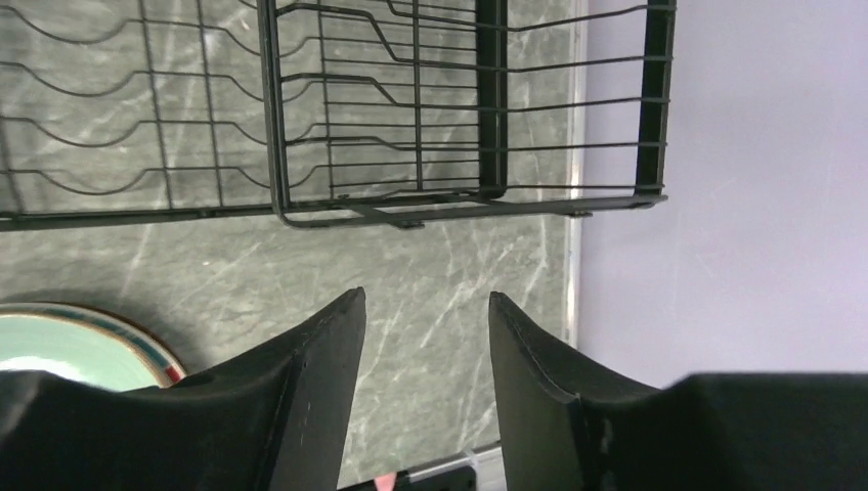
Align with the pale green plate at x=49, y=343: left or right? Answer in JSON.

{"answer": "left"}

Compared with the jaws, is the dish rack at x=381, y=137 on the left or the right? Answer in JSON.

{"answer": "left"}

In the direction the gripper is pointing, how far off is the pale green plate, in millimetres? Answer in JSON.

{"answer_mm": 60}

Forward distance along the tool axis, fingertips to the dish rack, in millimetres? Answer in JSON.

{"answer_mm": 271}

